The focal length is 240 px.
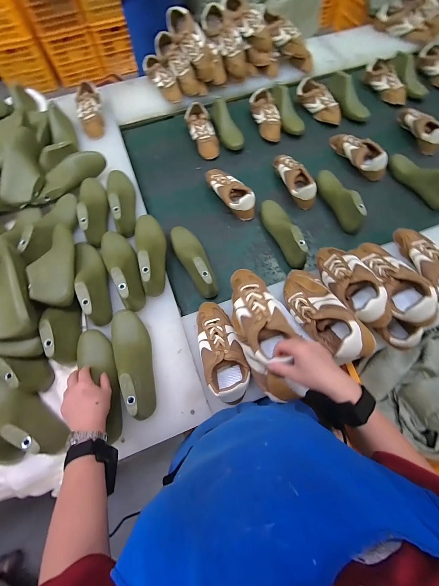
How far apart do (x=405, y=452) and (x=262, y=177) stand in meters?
0.844

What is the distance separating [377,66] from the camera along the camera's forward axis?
39.86 inches

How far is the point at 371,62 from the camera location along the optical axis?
3.312 ft

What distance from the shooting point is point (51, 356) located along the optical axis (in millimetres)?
517

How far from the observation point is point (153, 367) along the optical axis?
56.6 centimetres

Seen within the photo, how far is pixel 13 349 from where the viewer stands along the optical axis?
1.664ft

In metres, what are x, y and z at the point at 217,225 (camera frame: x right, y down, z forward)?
(-0.006, -0.216, 0.774)

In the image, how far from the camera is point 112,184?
0.751 metres

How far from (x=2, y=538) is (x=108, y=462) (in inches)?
55.32

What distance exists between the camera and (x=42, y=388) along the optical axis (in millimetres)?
537

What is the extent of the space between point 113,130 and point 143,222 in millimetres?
503

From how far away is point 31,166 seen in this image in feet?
2.348

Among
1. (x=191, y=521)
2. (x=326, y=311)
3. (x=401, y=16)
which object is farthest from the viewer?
(x=401, y=16)

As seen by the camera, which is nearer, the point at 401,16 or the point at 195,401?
the point at 195,401

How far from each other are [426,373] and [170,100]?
126.6 centimetres

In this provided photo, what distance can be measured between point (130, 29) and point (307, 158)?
1048 millimetres

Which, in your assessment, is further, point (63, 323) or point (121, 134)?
point (121, 134)

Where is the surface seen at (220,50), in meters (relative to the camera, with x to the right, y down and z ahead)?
(0.005, -0.913, 0.918)

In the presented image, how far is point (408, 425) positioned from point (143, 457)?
814 millimetres

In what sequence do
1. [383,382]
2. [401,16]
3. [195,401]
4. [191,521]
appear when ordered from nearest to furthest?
[191,521]
[195,401]
[383,382]
[401,16]

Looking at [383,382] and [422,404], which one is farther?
[383,382]

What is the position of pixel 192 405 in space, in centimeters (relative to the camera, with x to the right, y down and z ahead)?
(-6.1, 24.9, 53.8)

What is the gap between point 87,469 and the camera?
1.162ft
